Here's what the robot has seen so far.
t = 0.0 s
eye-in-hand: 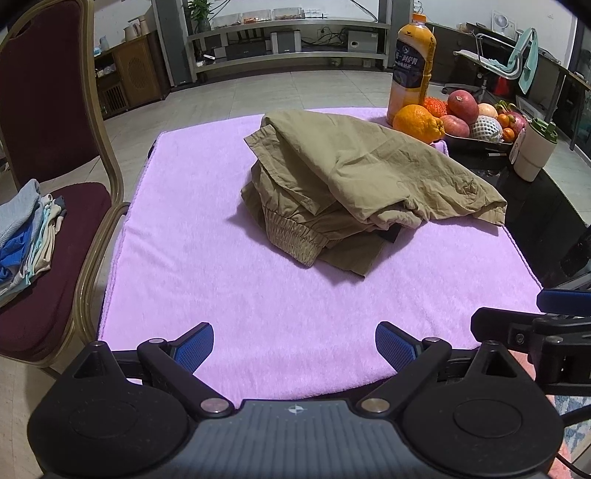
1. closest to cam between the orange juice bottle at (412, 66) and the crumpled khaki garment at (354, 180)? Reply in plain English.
Should be the crumpled khaki garment.
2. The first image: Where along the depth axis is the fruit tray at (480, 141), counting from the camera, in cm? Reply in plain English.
That's 48.0 cm.
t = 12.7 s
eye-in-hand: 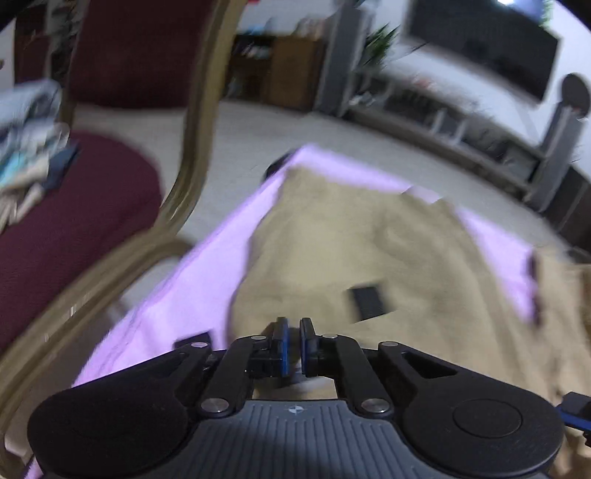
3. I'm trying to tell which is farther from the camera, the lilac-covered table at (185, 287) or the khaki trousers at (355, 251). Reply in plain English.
The farther one is the khaki trousers.
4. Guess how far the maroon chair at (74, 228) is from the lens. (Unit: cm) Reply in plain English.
15.2 cm from the camera.
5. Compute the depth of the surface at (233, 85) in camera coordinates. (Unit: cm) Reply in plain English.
About 182.8 cm.
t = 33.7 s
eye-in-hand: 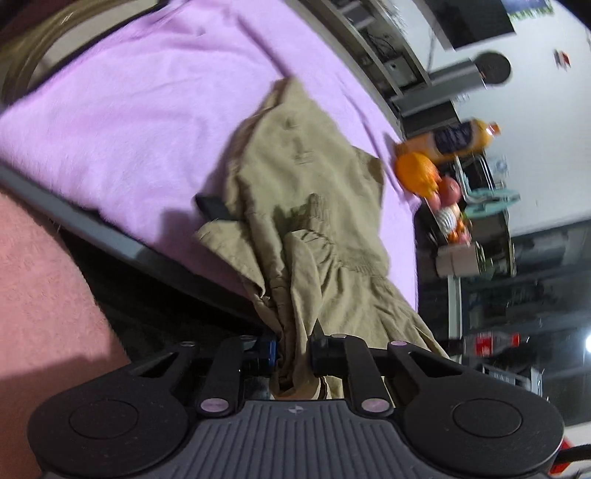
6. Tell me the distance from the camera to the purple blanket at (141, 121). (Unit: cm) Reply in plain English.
It's about 17.1 cm away.
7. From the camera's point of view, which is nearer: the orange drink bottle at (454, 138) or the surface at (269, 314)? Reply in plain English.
The closer one is the surface at (269, 314).
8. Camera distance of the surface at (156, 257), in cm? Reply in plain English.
It's about 17.2 cm away.
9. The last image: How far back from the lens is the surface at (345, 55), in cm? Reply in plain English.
Looks like 165.5 cm.
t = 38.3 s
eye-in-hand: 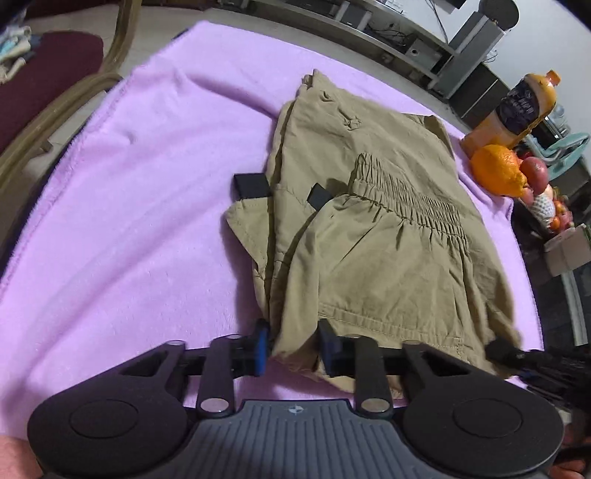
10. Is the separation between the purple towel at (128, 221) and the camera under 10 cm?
nope
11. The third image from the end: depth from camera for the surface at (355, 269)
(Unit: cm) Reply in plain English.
It's about 21.2 cm away.
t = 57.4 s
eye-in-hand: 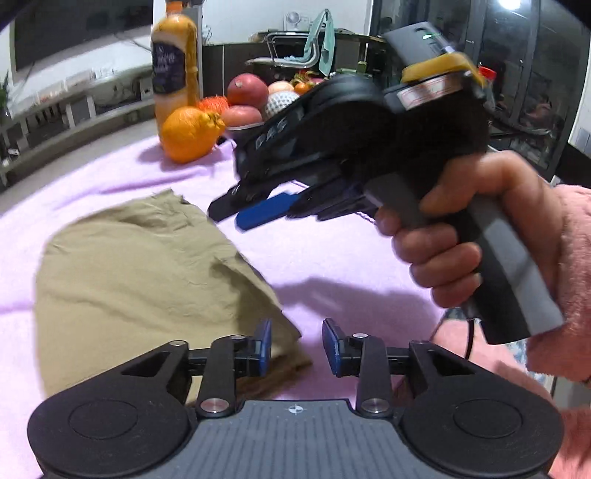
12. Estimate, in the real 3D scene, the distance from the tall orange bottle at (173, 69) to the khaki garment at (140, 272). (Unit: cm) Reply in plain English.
Estimated: 35.1 cm.
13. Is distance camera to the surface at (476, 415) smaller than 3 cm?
nope
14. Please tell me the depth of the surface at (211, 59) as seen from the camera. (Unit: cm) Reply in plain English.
That's 170.0 cm.
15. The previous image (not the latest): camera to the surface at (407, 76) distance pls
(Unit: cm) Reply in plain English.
About 175.7 cm from the camera.
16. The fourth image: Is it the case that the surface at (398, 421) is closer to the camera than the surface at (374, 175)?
yep
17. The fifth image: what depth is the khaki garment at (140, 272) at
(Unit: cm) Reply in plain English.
Close to 22.5 cm.
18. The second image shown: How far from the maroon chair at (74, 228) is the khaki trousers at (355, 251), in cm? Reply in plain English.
It's about 22.5 cm.
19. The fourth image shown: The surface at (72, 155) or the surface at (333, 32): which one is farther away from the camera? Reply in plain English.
That's the surface at (333, 32).
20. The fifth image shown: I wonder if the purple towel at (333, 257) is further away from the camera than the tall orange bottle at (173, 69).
nope
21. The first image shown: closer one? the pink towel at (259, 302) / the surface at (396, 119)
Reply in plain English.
The pink towel at (259, 302) is nearer.
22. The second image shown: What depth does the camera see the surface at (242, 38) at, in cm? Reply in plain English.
Close to 156.8 cm.
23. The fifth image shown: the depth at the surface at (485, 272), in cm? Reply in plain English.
The camera is 12.2 cm from the surface at (485, 272).
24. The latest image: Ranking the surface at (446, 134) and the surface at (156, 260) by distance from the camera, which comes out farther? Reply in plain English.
The surface at (156, 260) is more distant.
